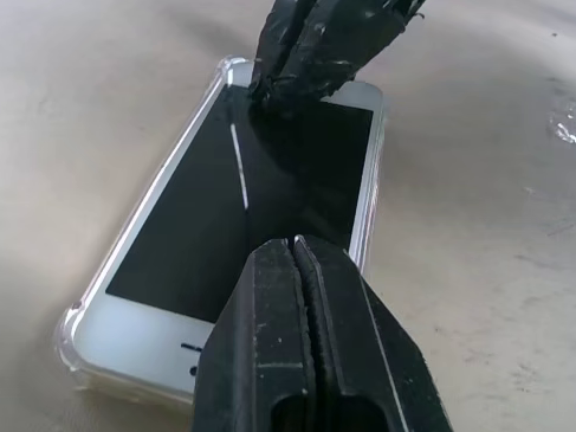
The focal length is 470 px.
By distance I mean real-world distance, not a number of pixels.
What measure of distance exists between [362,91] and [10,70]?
0.105 metres

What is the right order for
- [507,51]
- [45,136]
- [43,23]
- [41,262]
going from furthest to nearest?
[507,51]
[43,23]
[45,136]
[41,262]

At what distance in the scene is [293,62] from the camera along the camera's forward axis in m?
0.127

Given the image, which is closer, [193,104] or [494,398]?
[494,398]

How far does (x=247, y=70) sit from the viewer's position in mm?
151

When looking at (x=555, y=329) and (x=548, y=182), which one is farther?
(x=548, y=182)

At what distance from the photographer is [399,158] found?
14.3 cm

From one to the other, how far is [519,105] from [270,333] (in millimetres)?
160

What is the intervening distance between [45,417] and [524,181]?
0.145 metres

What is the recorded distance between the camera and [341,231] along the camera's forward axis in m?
0.114

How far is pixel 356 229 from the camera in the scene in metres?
0.115

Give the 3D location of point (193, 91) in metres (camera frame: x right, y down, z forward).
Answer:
(-0.029, -0.038, 0.142)

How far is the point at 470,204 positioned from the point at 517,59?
0.345 feet

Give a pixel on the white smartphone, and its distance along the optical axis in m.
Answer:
(228, 198), 0.123 m

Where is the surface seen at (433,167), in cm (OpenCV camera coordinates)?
(4.3, -1.4, 14.5)

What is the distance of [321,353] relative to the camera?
0.060 meters

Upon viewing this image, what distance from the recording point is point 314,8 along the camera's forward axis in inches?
4.76

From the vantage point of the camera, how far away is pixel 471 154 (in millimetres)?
154
